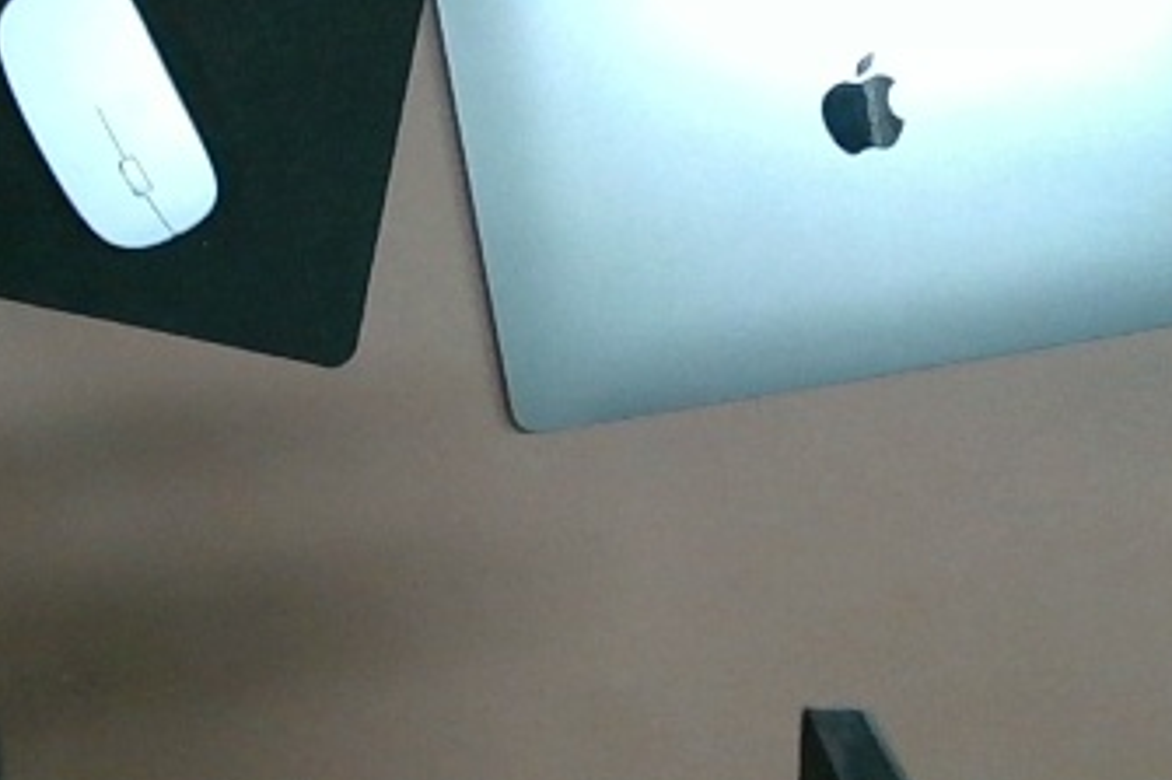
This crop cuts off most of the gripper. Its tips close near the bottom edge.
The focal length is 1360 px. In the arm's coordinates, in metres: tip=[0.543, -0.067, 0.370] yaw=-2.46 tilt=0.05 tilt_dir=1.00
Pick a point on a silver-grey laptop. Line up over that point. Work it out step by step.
Silver-grey laptop: at (876, 96)
Going straight down, the gripper lands at: (515, 291)
Offset right in the image ~ 0.141 m
Offset up in the image ~ 0.074 m
Image right, in the arm's axes = (cos(yaw), sin(yaw)) = (cos(-2.46), sin(-2.46)) = (-0.777, -0.630)
Image up, in the arm's axes = (-sin(yaw), cos(yaw)) = (0.630, -0.777)
Move = offset right * image right + offset up * image up = 0.141 * (-0.777, -0.630) + 0.074 * (0.630, -0.777) = (-0.063, -0.146) m
Target = tip + move = (0.543, -0.067) + (-0.063, -0.146) = (0.480, -0.213) m
Length of the move = sqrt((-0.063)**2 + (-0.146)**2) = 0.159 m
Lined up before moving (within 0.02 m)? 0.159 >= 0.02, so no
